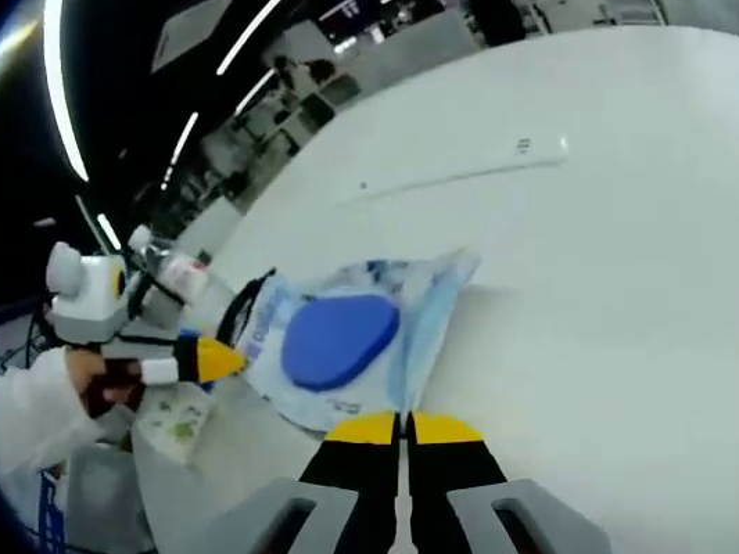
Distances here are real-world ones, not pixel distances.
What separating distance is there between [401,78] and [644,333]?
3.225 ft

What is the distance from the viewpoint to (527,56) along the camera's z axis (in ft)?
1.226

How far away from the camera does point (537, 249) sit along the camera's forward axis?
152 millimetres

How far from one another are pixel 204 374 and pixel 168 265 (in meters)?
0.175

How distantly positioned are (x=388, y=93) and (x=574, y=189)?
720 mm

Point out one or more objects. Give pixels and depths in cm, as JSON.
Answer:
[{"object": "strip", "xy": [470, 162], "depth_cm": 24.9}, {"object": "bag", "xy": [345, 344], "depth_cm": 17.3}]

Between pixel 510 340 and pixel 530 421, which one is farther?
pixel 510 340

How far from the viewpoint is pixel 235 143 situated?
407.3 centimetres

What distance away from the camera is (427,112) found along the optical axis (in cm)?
40.9

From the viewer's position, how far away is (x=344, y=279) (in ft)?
0.748

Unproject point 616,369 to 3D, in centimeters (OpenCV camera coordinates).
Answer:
(10.5, 4.0, 8.8)

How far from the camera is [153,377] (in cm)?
17.1

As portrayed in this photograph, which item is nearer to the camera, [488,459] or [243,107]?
[488,459]

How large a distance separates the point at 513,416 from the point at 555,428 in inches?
0.82

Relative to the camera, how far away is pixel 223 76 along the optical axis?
3.323 m

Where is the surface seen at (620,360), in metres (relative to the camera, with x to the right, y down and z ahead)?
(0.108, 0.037, 0.089)

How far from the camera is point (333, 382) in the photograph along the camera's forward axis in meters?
0.162

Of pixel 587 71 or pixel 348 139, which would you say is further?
pixel 348 139
